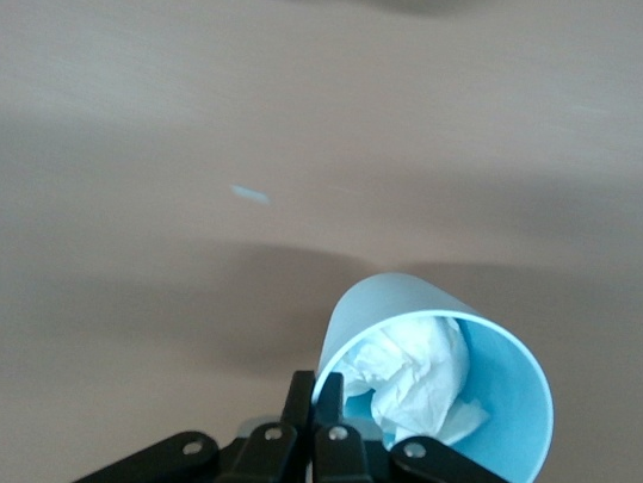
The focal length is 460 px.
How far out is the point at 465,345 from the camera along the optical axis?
0.208 m

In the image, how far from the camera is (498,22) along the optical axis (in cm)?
22.7

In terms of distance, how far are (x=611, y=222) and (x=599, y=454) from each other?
15.1 cm

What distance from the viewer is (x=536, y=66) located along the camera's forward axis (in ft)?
0.761

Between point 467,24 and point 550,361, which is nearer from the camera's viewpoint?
point 467,24

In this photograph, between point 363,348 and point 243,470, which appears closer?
point 243,470

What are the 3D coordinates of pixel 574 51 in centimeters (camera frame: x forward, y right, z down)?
(23.0, 13.1, -9.8)

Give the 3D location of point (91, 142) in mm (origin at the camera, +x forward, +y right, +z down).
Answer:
(244, -118, -51)

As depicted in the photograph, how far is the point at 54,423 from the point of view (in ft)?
0.920

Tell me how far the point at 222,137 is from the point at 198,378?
13.9cm

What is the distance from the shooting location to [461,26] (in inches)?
8.98

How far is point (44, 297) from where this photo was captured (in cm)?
26.2

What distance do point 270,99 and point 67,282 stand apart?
0.491 feet

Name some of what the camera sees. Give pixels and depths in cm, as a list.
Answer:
- cup [474,357]: 20.6 cm

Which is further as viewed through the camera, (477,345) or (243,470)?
(477,345)

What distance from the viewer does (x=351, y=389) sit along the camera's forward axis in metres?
0.197

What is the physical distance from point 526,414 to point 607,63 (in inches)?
7.33

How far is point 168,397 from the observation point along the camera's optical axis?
27.6 centimetres
